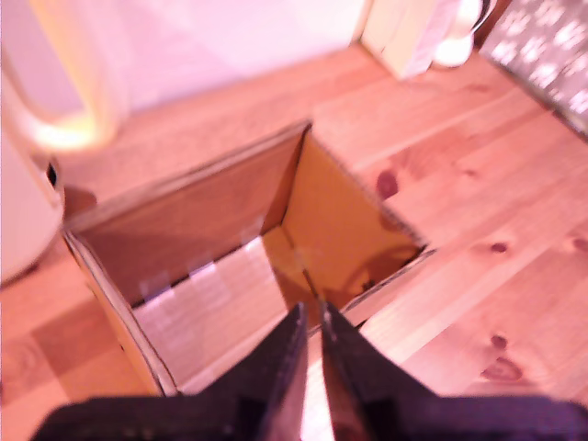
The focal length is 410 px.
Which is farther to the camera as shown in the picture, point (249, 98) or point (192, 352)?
point (249, 98)

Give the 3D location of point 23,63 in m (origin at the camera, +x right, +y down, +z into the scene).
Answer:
(-0.228, -0.134, 0.346)

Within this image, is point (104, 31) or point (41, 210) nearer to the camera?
point (41, 210)

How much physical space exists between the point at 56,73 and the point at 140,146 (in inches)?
3.87

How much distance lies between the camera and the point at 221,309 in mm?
329

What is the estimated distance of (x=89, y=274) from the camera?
0.198 metres

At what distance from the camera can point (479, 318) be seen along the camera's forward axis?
39.9cm

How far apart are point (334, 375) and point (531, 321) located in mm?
386

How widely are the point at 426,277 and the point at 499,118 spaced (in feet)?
0.942

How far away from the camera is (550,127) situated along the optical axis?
0.572 metres

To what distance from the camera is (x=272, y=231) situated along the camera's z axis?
373 mm

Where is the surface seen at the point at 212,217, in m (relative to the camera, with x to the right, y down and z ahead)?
(-0.059, -0.005, 0.290)

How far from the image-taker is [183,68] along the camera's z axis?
1.499 feet

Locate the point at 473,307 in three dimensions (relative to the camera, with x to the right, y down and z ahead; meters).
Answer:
(0.172, 0.081, 0.404)

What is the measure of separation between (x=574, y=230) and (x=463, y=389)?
0.253 m

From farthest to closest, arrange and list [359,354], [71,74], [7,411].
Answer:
[7,411], [71,74], [359,354]

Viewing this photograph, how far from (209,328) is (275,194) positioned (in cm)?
11.5

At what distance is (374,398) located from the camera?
0.244 feet

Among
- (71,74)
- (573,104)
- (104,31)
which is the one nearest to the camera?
(71,74)

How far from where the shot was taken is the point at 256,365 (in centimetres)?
8.9

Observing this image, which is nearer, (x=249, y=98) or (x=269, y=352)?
(x=269, y=352)

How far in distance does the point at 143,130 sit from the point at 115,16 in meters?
0.116

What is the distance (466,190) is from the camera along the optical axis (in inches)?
19.03
